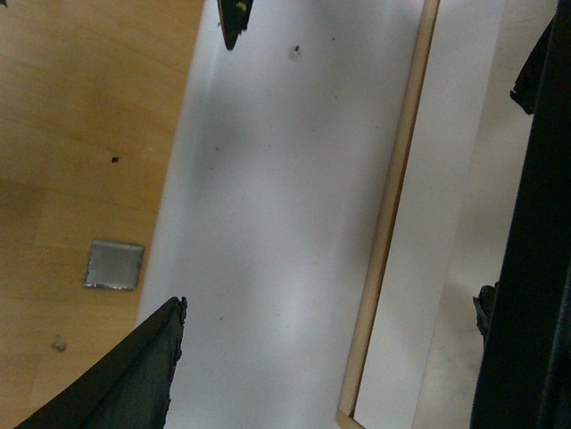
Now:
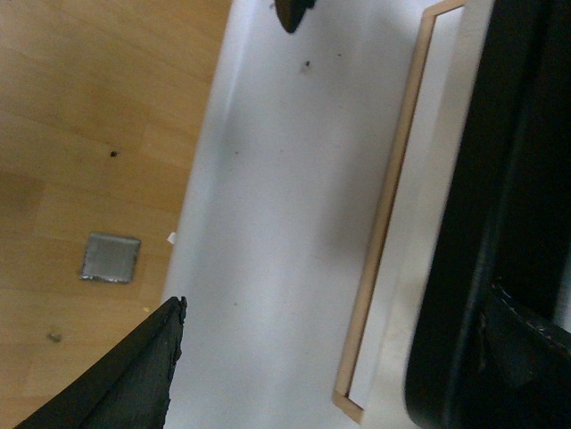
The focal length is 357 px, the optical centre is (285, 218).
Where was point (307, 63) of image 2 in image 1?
[296, 49]
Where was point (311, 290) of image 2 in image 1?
[309, 301]
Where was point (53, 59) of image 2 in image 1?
[52, 65]
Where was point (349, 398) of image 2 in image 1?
[354, 418]
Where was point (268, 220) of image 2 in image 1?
[257, 224]
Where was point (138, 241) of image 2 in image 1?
[142, 248]
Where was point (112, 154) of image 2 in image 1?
[114, 159]
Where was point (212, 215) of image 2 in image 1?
[191, 221]
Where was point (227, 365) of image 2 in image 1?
[213, 388]
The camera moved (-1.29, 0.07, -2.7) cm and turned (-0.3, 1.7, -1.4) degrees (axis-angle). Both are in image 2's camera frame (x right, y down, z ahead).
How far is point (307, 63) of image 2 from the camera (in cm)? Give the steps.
In image 1: (296, 49)
Lens distortion: small
Corrected for the turn = (296, 49) rotated by (0.3, -1.7, 1.4) degrees = (290, 47)
Parallax in x = 290 - 307 = -17 px
Pixels from centre = 290 - 285 = 5 px
Depth = (focal length × move right - pixels from centre × move ahead) / parallax = (357 × (-1.29) - 5 × (-2.7)) / (-17) = (-460.53 - (-13.5)) / (-17) = -447.03 / (-17) = 26.3 cm
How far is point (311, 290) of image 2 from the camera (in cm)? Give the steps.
In image 1: (309, 301)
Lens distortion: small
Corrected for the turn = (309, 301) rotated by (0.3, -1.7, 1.4) degrees = (296, 299)
Parallax in x = 296 - 311 = -15 px
Pixels from centre = 296 - 285 = 11 px
Depth = (focal length × move right - pixels from centre × move ahead) / parallax = (357 × (-1.29) - 11 × (-2.7)) / (-15) = (-460.53 - (-29.7)) / (-15) = -430.83 / (-15) = 28.7 cm
